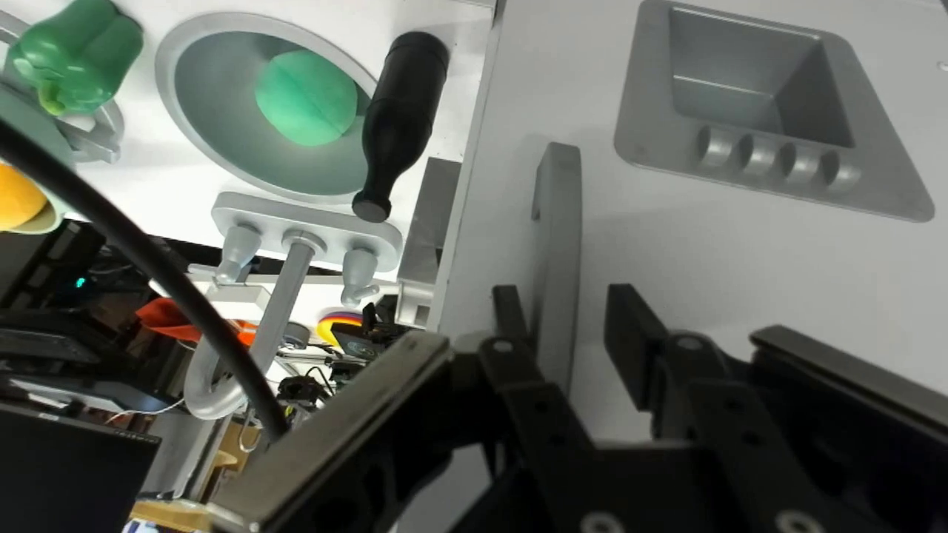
Query: From the camera's view, can you rule out the long grey bar handle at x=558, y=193 being to the right of the pepper at x=74, y=54?
Result: no
Query: Working left-to-right across the frame, which of the long grey bar handle and the black bottle at x=403, y=108 gets handled last, the long grey bar handle or the black bottle at x=403, y=108?
Result: the long grey bar handle
Query: Which direction, left or right, should a viewer glance to move from the pepper at x=74, y=54 over to the black bottle at x=403, y=108 in this picture?
Result: right
